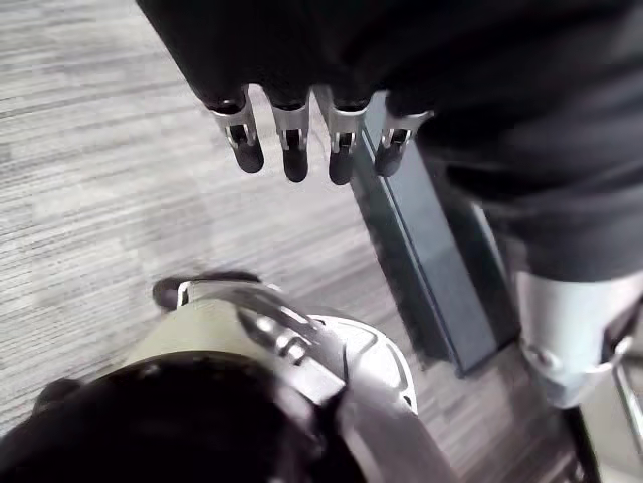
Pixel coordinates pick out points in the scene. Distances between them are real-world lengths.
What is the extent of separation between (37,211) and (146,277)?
7.16 inches

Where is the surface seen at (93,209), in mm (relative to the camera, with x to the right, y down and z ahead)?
(-383, -68, 494)

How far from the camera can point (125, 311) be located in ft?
1.629

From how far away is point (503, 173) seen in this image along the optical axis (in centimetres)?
7.2

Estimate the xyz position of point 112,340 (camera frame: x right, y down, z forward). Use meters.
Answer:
(-0.349, 0.141, 0.487)

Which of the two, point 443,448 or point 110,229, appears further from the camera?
point 443,448

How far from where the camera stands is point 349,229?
2.144 ft

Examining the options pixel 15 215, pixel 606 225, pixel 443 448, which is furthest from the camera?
pixel 443 448

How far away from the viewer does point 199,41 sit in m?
0.070

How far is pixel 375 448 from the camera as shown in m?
0.114

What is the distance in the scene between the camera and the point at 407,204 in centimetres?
55.7

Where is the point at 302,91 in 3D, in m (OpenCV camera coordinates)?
(-0.009, -0.051, 0.098)

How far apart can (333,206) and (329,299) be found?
194 millimetres

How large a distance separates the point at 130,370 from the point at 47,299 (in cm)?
47.6

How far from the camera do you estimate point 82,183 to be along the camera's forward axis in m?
0.492

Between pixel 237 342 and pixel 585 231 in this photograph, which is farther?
pixel 237 342

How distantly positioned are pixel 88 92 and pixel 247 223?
333 mm

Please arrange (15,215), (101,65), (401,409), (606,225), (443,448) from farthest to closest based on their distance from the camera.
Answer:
(443,448), (101,65), (15,215), (401,409), (606,225)

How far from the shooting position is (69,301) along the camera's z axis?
0.472 meters

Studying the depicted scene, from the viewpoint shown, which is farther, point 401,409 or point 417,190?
point 417,190

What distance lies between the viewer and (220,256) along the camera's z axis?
21.97 inches

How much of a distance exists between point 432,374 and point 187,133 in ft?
2.295
